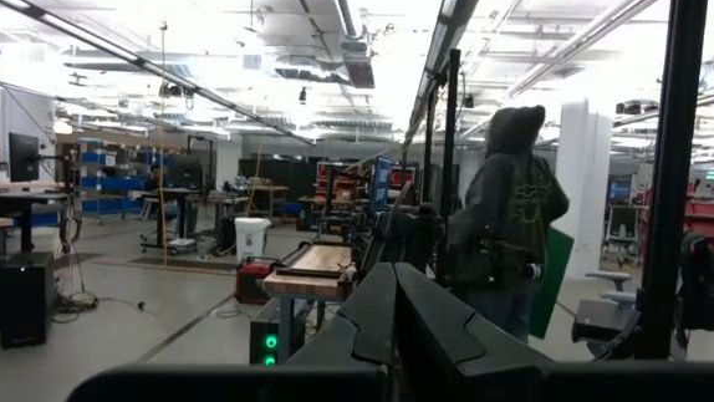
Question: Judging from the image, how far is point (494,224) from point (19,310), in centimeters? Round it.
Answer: Roughly 336 centimeters

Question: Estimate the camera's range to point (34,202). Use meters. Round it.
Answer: Roughly 3.69 meters

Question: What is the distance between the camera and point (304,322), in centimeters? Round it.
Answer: Roughly 218 centimeters

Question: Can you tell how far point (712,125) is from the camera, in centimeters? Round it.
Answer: Roughly 465 centimeters

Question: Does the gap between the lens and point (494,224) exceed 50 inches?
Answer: Yes

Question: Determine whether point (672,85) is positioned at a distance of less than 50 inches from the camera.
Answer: Yes

